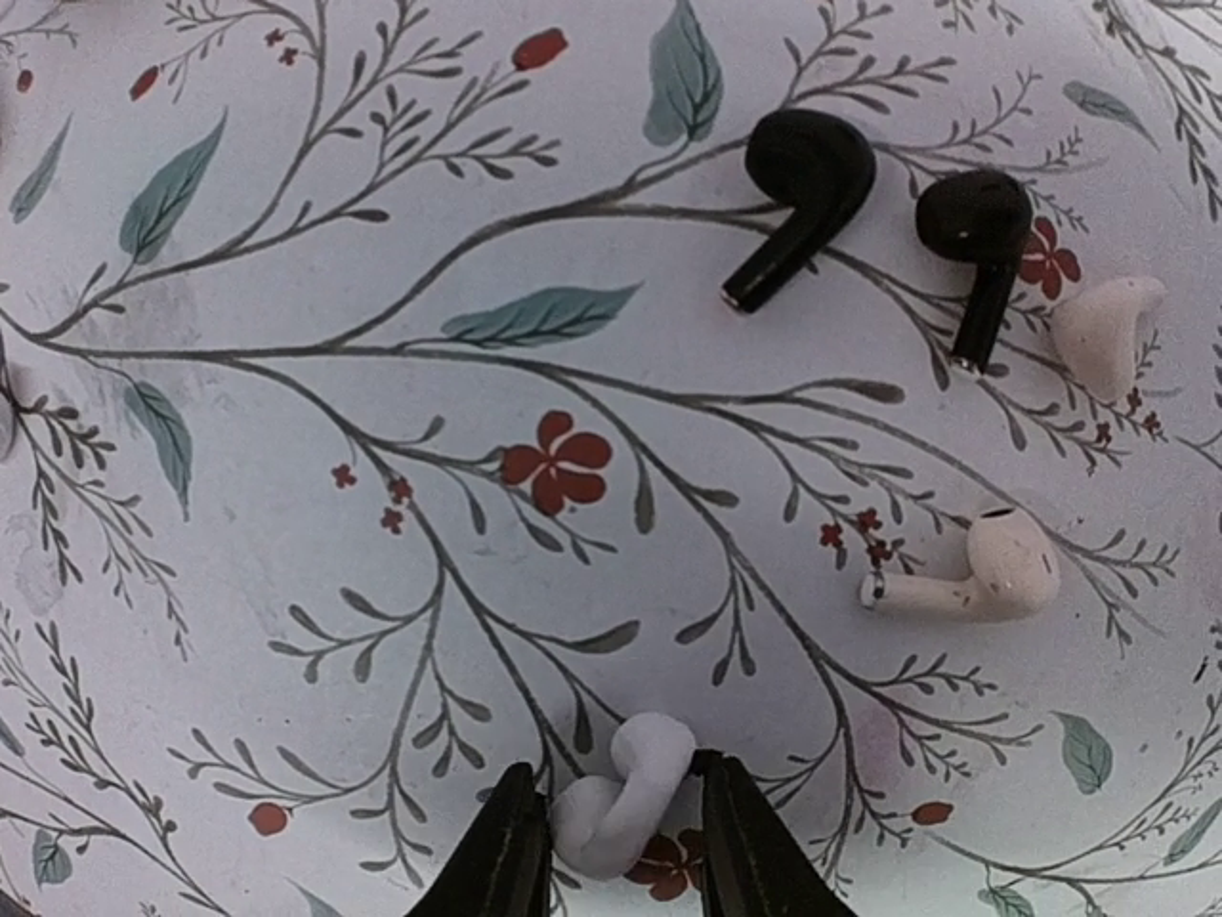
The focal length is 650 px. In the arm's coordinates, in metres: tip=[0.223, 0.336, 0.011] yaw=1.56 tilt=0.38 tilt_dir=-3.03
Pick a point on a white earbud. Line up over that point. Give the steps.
White earbud: at (623, 788)
Spot straight below the gripper: (622, 788)
Error right in the picture ≈ 0.000 m
Error up in the picture ≈ -0.001 m
Picture right, in the arm's axes = (cos(yaw), sin(yaw)) = (cos(1.56), sin(1.56)) = (0.011, 1.000)
Picture up, in the arm's axes = (-sin(yaw), cos(yaw)) = (-1.000, 0.011)
Move = error right * picture right + error up * picture up = 0.000 * (0.011, 1.000) + (-0.001) * (-1.000, 0.011) = (0.001, 0.000) m
Goal = tip + move = (0.223, 0.336) + (0.001, 0.000) = (0.224, 0.336) m
Length of the move = sqrt(0.001^2 + 0.000^2) = 0.001 m
Lined up before the move (within 0.02 m)? 0.001 < 0.02, so yes
